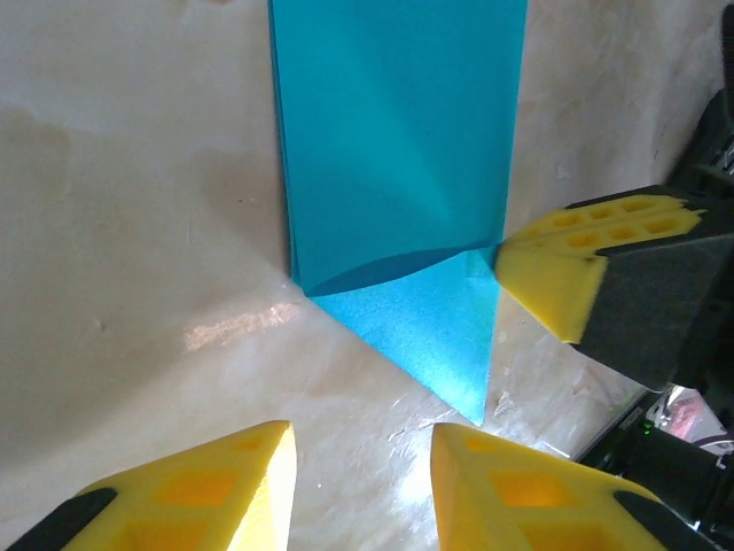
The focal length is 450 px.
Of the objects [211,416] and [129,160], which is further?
[211,416]

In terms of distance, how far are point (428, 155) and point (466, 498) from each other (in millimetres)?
103

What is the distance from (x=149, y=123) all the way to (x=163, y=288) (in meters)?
0.04

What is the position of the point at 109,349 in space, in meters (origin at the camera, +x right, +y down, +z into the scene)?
(-0.053, 0.015, 0.095)

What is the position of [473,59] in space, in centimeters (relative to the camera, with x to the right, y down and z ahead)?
(3.6, -7.0, 14.2)

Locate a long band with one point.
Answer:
(396,149)

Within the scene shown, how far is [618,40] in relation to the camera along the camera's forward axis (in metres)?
0.20

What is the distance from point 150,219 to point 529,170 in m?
0.15

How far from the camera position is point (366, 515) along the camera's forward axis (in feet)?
0.58

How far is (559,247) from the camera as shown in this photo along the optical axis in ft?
0.50

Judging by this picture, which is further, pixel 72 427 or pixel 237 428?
pixel 237 428

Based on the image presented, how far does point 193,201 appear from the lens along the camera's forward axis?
3.85 inches

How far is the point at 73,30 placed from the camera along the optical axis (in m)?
0.08

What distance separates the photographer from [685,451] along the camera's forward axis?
0.36m

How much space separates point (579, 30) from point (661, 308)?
0.374ft

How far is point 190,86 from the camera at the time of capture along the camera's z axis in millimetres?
91

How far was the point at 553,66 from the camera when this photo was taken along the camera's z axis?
172mm

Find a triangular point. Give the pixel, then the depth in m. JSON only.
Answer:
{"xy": [442, 333], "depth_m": 0.172}

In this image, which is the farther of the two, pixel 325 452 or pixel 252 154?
pixel 325 452
